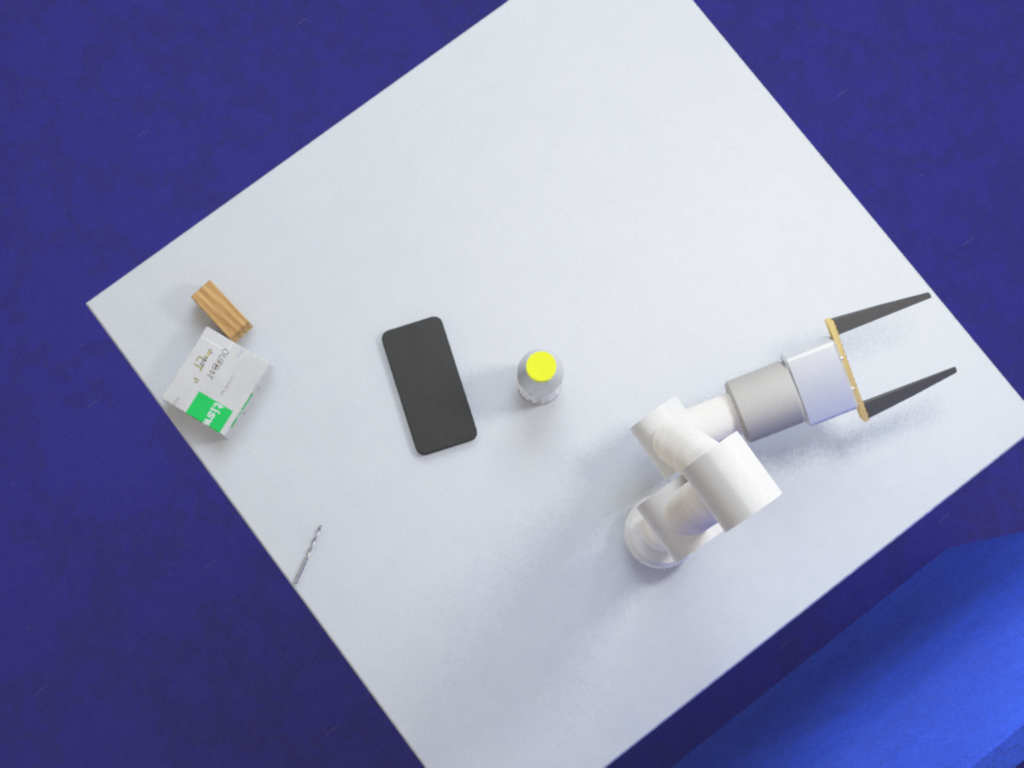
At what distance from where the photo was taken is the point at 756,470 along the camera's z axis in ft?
4.119

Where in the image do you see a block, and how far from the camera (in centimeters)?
[222,311], 161.4 centimeters

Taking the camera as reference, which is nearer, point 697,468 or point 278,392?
point 697,468

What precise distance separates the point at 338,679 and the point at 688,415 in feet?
3.002

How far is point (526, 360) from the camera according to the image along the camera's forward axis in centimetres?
154.7

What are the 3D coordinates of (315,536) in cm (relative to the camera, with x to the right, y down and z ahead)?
(-20.7, 16.1, 159.9)

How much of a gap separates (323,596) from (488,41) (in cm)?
63.7

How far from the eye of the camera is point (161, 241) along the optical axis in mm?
2335

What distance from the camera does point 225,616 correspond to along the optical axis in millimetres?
2241

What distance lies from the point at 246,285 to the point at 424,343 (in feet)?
0.673

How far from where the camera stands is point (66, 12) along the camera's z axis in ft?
7.864

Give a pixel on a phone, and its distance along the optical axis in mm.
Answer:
(429,385), 1622 mm

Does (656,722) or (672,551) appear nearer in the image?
(672,551)

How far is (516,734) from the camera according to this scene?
5.151 ft

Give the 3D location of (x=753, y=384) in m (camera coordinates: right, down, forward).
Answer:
(0.240, 0.001, 1.511)

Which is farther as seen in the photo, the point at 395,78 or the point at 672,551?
the point at 395,78

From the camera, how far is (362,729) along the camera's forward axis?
7.265 ft

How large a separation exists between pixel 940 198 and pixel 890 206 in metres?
0.079

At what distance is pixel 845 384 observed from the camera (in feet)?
4.970
